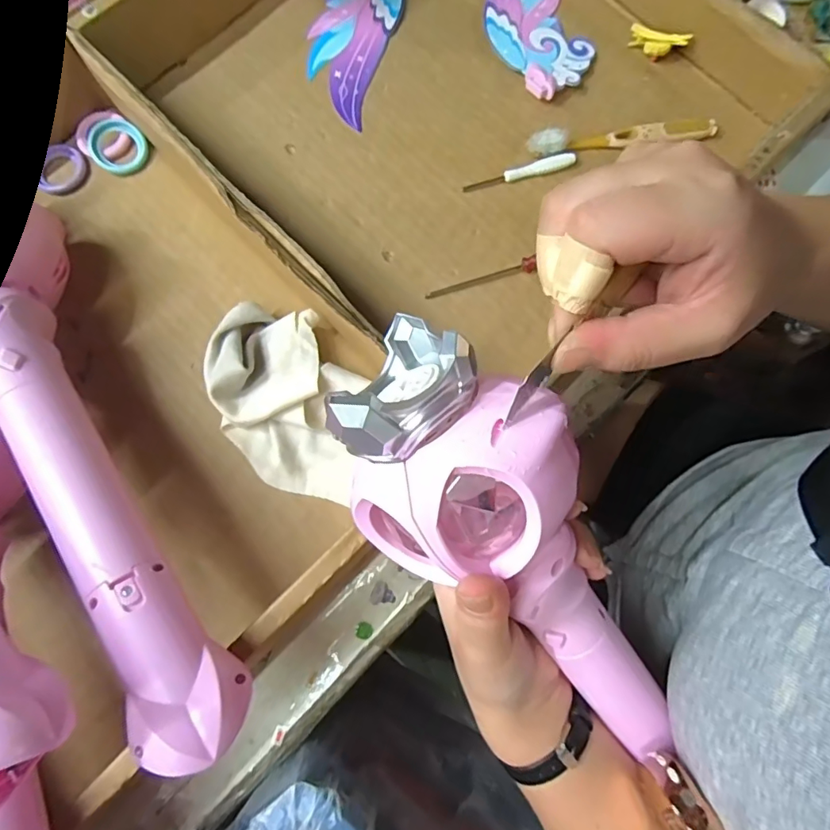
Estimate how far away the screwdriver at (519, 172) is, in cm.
36.2
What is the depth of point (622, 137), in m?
0.36
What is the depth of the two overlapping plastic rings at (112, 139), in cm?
35.7
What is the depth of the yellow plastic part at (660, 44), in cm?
37.8
